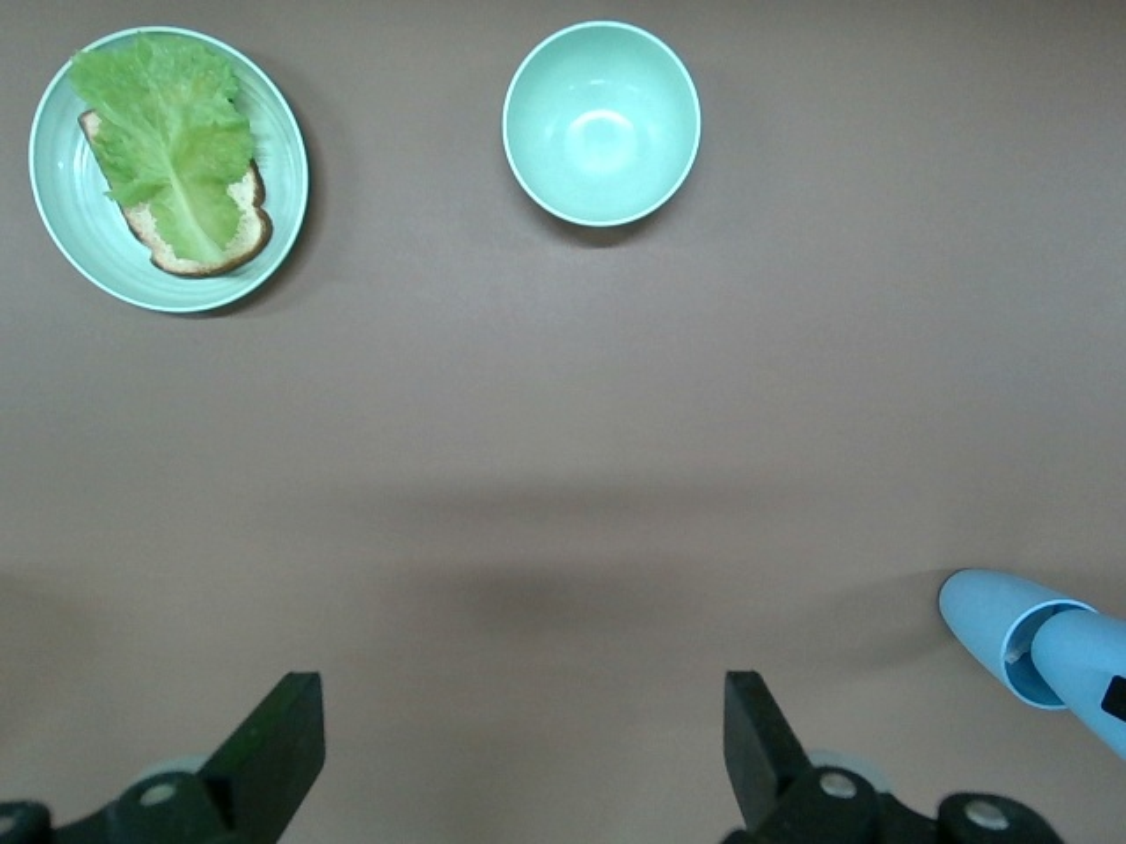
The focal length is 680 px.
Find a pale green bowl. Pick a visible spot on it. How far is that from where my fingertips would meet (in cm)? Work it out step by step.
Where the fingertips would meet: pixel (525, 687), depth ≈ 16.4 cm
Pale green bowl: pixel (600, 123), depth ≈ 51.0 cm
Forward = object depth - fingertip depth = 51.0 - 16.4 = 34.6 cm
Right of the fingertips ≈ 3.5 cm
Down from the fingertips ≈ -29.2 cm
Distance = sqrt(forward^2 + right^2 + down^2) = sqrt(34.6^2 + 3.5^2 + (-29.2)^2) = 45.4 cm
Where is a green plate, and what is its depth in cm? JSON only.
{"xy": [83, 220], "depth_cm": 50.9}
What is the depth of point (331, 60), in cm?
51.0
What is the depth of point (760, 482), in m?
0.55
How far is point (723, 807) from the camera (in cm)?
58.7
